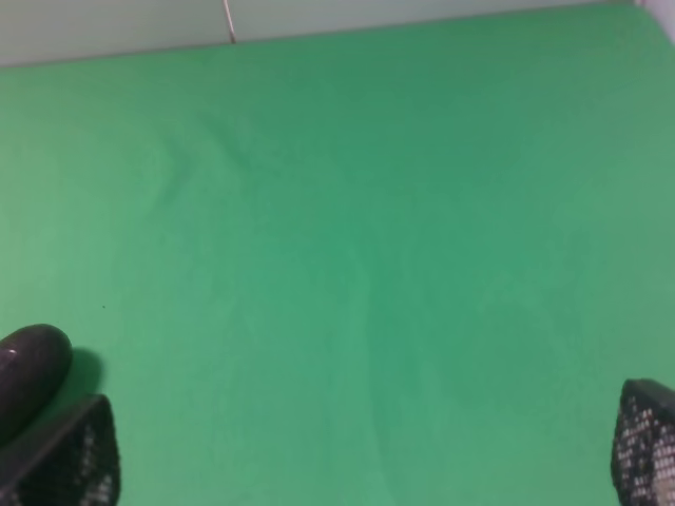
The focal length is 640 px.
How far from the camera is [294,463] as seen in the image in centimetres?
37.7

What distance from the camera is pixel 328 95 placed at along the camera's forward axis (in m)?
0.600

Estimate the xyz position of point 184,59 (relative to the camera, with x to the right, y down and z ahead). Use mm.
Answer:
(-156, -196, 650)

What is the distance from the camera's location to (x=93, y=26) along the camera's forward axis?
63.5 cm

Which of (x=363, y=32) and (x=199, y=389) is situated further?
(x=363, y=32)

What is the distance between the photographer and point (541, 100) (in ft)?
1.899

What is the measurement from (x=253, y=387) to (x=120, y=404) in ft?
0.273

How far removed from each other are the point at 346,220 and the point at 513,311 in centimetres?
14.3

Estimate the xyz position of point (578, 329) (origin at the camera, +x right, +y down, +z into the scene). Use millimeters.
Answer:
(157, 50, 425)

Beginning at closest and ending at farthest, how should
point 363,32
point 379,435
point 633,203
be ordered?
point 379,435
point 633,203
point 363,32

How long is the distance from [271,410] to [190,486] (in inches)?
2.47

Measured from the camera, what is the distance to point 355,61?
0.632 metres

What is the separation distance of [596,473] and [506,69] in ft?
1.272

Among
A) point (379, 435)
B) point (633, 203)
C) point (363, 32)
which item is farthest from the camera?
point (363, 32)

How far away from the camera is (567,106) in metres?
0.571

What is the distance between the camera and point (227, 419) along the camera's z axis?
396 millimetres

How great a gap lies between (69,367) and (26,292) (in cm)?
8.5

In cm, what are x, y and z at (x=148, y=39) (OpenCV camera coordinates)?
(-19.3, -21.6, 65.2)

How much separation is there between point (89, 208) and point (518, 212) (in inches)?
13.31

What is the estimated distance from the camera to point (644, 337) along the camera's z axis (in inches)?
16.50

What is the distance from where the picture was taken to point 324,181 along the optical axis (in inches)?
20.68

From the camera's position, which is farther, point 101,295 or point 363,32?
point 363,32
